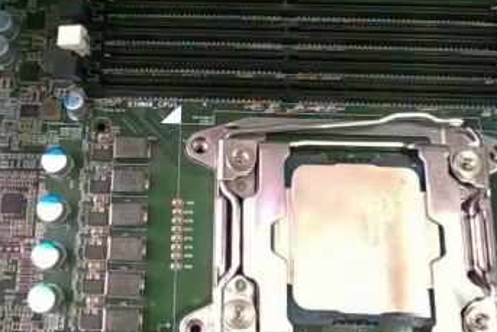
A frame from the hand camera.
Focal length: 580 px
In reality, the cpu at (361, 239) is 4 centimetres wide.
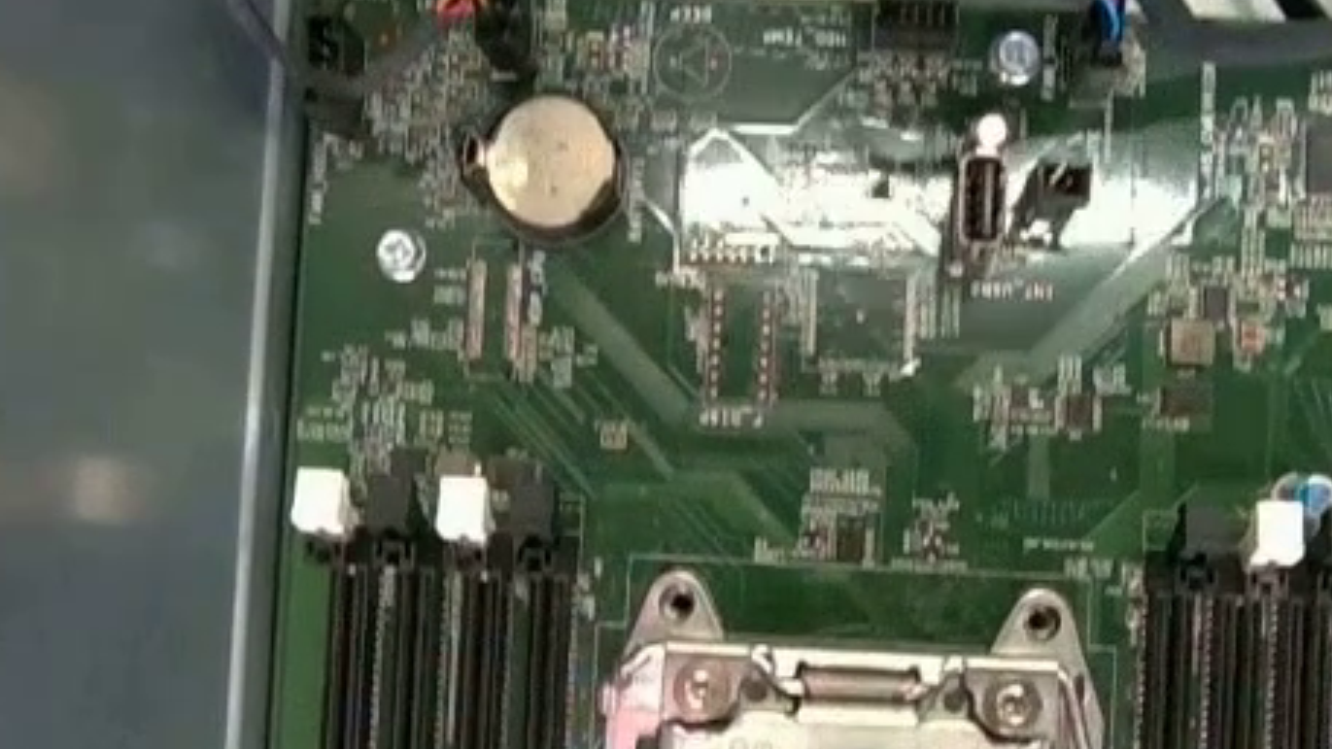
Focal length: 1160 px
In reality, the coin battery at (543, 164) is 2 centimetres wide.
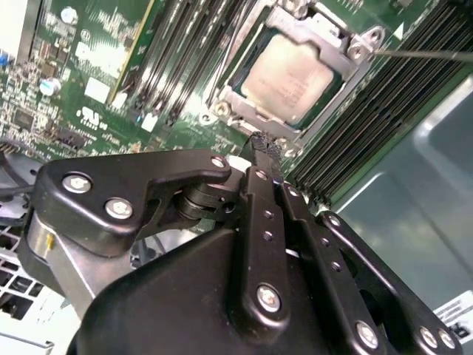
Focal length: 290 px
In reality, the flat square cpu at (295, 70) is 4 centimetres wide.
